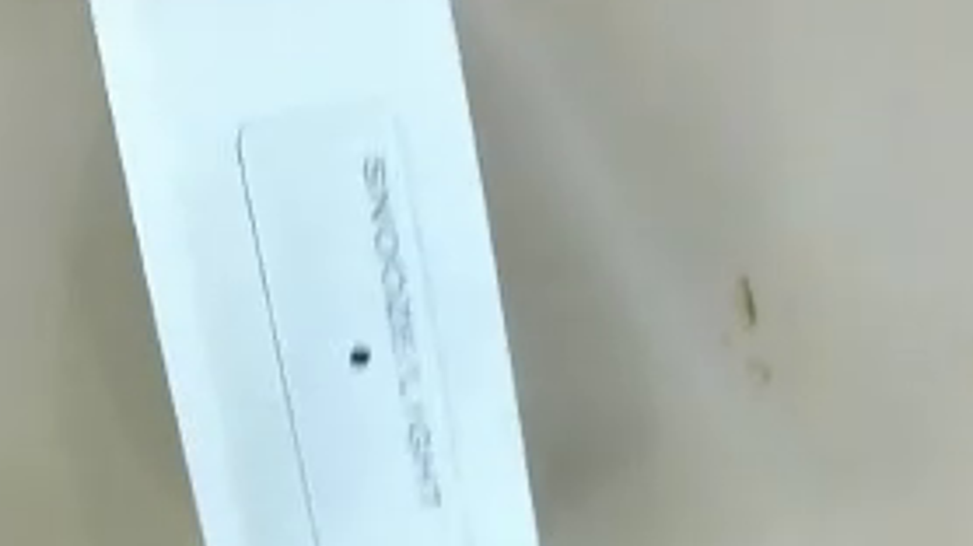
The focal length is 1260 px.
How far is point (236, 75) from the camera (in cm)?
15.8
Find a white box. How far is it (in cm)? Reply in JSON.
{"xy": [323, 306], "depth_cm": 16.6}
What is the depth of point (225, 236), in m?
0.164
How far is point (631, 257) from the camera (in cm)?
23.7
